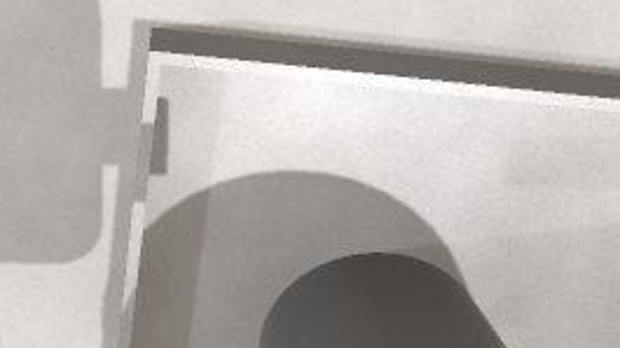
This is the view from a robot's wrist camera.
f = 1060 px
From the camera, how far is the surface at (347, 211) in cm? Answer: 22.7 cm.
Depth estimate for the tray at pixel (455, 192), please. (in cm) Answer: 22.8 cm.
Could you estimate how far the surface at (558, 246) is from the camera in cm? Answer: 23.6 cm.
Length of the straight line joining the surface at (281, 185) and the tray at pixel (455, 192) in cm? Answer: 3.6 cm.
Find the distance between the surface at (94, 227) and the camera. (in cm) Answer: 22.6 cm.
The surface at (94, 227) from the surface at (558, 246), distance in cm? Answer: 9.8 cm.
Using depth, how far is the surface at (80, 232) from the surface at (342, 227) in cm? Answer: 5.6 cm.
